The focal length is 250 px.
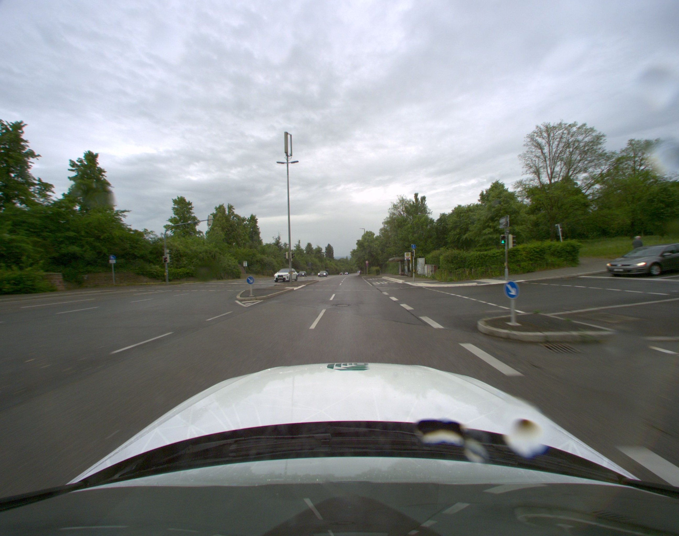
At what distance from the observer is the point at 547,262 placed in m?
17.9

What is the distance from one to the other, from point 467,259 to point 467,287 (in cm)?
531

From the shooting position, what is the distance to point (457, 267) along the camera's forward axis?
20.6 m

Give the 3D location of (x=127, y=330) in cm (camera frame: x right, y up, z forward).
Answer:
(-560, -162, 656)

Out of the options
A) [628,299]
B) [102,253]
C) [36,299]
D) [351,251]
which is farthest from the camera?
[351,251]

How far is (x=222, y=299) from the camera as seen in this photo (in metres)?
13.5

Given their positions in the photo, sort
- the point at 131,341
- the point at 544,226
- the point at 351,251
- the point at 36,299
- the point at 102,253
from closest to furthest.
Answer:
1. the point at 131,341
2. the point at 36,299
3. the point at 102,253
4. the point at 544,226
5. the point at 351,251

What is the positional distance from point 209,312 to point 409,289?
12.3 m

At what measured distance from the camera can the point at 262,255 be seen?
2036 inches

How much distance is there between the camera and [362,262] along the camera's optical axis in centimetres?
6772

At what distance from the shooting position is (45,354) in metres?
4.75

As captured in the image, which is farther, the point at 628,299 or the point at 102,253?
the point at 102,253

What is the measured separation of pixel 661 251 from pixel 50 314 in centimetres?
2690

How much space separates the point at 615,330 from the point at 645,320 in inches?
51.9

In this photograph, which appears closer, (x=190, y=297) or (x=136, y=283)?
(x=190, y=297)

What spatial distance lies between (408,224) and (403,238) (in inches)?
90.2

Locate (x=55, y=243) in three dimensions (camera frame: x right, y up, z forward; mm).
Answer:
(-24230, 1926, 21292)

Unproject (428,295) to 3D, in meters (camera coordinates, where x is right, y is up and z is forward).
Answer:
(4.36, -1.47, 13.17)

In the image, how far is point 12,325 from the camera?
752 centimetres

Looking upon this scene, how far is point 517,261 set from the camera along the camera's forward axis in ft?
60.6

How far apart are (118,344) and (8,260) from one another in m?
20.1

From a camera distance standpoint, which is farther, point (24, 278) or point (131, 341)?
point (24, 278)

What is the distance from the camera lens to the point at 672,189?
23887 mm
